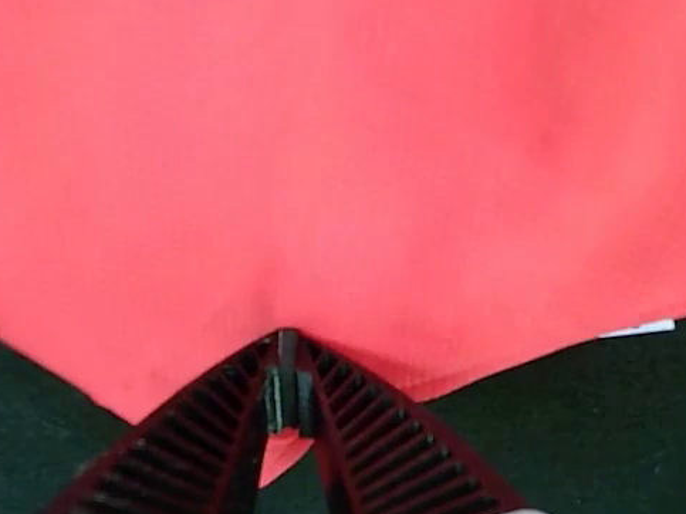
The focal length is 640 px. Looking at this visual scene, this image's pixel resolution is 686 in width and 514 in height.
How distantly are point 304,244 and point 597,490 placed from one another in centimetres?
10.0

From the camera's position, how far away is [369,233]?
126mm

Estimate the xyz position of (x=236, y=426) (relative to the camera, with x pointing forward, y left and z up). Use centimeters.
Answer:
(10.4, 1.7, -2.7)

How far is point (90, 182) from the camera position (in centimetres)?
12.0

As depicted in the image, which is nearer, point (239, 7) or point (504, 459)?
point (239, 7)

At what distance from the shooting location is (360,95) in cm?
11.3

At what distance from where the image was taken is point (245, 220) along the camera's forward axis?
12.4 centimetres

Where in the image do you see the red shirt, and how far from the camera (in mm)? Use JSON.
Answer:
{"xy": [367, 142], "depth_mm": 118}

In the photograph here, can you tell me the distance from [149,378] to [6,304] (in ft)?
0.107

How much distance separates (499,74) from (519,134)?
0.039ft

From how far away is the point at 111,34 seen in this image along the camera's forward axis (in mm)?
105

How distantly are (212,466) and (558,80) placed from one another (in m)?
0.085

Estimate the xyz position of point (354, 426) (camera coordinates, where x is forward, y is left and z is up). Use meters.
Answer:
(0.103, -0.002, -0.027)

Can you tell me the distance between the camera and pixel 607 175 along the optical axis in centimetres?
12.0

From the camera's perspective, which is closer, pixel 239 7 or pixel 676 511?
pixel 239 7

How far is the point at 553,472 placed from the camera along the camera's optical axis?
6.26 inches

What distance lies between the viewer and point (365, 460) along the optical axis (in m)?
0.095
